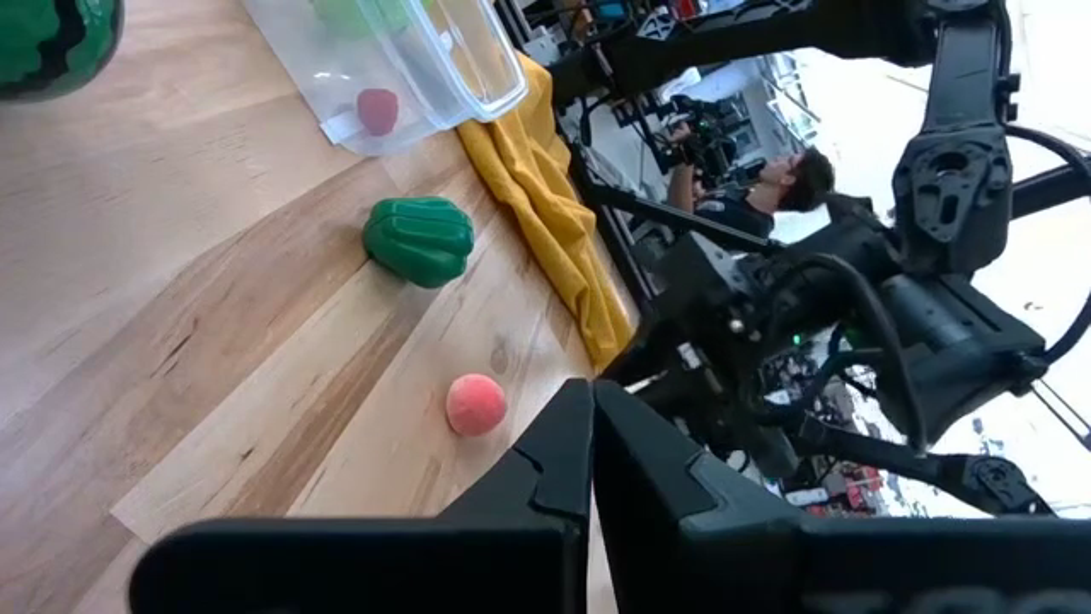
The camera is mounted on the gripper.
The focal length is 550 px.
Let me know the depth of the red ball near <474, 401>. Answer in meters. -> 0.301
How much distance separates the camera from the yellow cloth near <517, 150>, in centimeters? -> 50.2
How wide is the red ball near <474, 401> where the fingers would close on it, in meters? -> 0.032
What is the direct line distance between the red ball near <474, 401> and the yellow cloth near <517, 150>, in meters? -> 0.280
